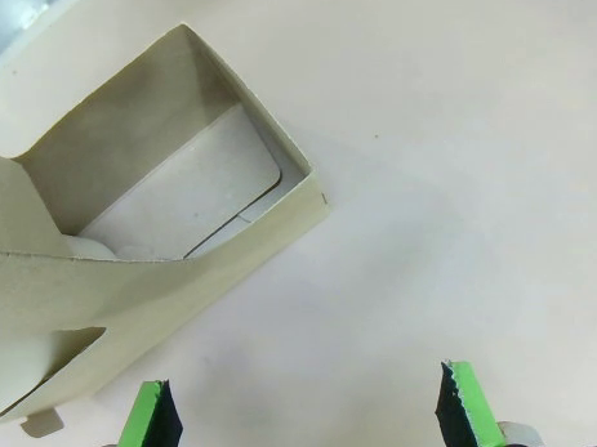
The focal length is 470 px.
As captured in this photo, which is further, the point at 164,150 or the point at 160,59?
the point at 164,150

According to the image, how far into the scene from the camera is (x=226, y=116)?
10.32 inches

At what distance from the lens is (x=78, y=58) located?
0.29m

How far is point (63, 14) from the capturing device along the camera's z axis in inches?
11.77

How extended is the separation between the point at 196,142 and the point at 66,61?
0.421ft

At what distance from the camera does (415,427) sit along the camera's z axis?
219 millimetres

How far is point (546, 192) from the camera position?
230mm

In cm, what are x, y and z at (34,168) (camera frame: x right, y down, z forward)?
(-11.9, -2.7, 18.7)

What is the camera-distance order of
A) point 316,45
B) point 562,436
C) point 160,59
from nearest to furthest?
point 160,59 → point 562,436 → point 316,45

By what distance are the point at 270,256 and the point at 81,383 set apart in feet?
0.39

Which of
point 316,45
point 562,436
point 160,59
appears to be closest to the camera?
point 160,59

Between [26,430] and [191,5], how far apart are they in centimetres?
28.8

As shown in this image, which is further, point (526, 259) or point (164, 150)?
point (164, 150)

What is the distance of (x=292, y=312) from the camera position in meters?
0.24

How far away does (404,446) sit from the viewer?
21.8 cm

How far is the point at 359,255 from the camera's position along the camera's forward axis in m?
0.24

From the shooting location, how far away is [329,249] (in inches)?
9.52

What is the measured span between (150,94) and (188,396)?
15.8 centimetres

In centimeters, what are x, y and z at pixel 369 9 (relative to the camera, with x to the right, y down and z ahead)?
(4.3, -13.1, 26.3)

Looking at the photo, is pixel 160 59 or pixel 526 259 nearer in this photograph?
pixel 160 59

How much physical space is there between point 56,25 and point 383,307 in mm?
304

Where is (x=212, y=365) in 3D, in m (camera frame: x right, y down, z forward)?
(-0.046, 0.076, 0.240)

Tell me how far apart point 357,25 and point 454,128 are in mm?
85
